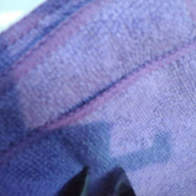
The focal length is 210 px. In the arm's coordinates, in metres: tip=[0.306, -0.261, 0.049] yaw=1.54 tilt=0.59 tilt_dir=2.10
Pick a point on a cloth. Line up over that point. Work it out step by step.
Cloth: at (156, 97)
Going straight down, the gripper lands at: (97, 167)
Error right in the picture ≈ 0.032 m
Error up in the picture ≈ 0.033 m
Picture right, in the arm's axes = (cos(yaw), sin(yaw)) = (cos(1.54), sin(1.54)) = (0.031, 1.000)
Picture up, in the arm's axes = (-sin(yaw), cos(yaw)) = (-1.000, 0.031)
Move = error right * picture right + error up * picture up = 0.032 * (0.031, 1.000) + 0.033 * (-1.000, 0.031) = (-0.032, 0.033) m
New position = tip + move = (0.306, -0.261) + (-0.032, 0.033) = (0.274, -0.228) m
Distance to move = sqrt((-0.032)^2 + 0.033^2) = 0.046 m
Already lined up (within 0.02 m)? 0.046 >= 0.02, so no
